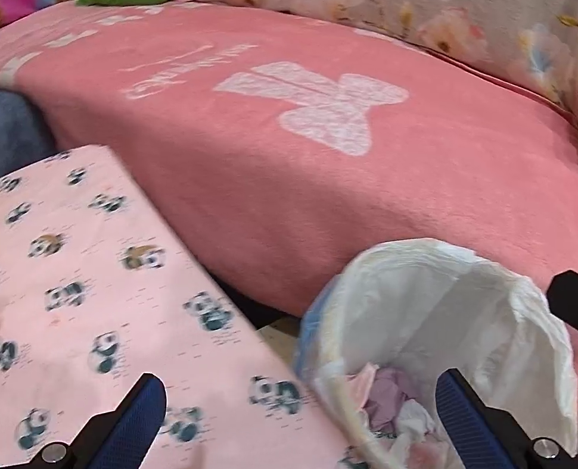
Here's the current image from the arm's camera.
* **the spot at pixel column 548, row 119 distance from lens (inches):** 26
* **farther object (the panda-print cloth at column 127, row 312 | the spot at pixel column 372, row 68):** spot at pixel column 372, row 68
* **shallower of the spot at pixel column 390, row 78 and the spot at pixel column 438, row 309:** spot at pixel column 438, row 309
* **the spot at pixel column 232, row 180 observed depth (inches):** 16
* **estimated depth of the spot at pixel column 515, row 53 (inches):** 27
